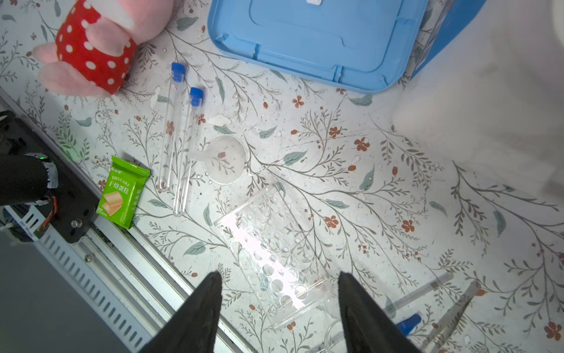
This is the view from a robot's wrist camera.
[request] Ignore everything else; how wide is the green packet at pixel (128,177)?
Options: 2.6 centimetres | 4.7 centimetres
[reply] 4.7 centimetres
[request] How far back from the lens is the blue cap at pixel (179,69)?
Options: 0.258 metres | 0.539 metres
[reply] 0.258 metres
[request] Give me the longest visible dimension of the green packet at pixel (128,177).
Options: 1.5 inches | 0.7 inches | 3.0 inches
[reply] 3.0 inches
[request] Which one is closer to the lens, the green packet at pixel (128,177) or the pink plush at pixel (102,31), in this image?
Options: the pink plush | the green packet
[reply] the pink plush
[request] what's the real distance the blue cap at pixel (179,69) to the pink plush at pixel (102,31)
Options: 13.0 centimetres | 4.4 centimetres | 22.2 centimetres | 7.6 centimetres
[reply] 7.6 centimetres
